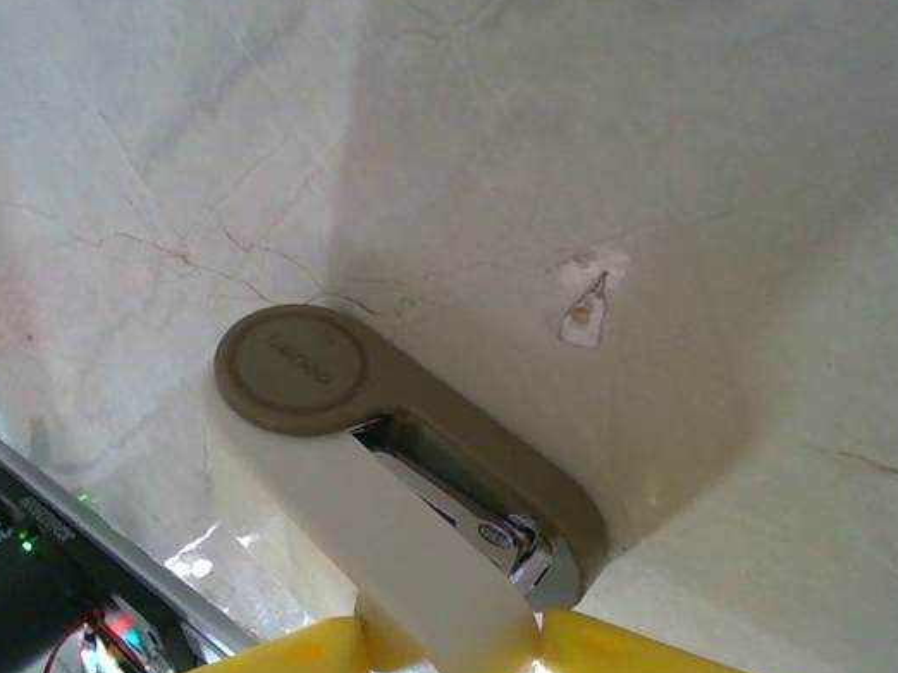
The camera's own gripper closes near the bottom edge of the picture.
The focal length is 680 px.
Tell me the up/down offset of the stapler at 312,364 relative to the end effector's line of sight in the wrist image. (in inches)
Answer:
Up: 1.2 in.
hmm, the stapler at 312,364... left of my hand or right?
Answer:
Left.
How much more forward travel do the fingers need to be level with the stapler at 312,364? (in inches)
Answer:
1.1 in.
